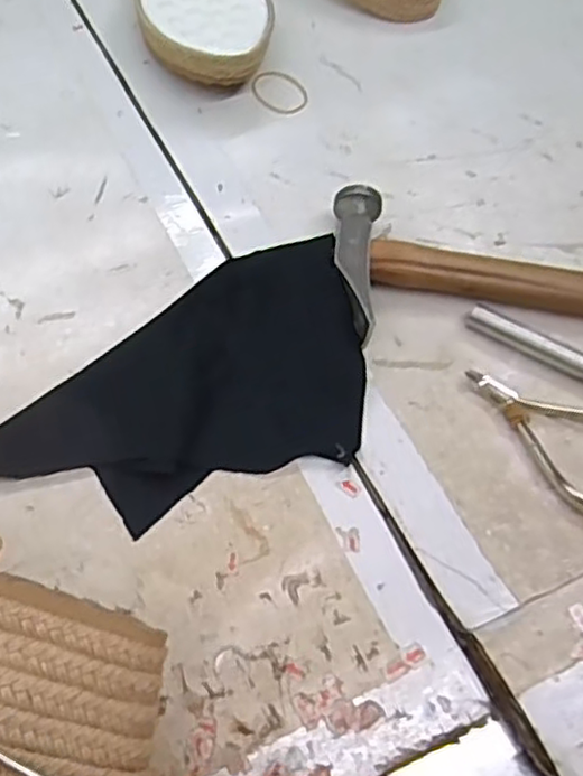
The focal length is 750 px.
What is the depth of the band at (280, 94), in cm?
49.3
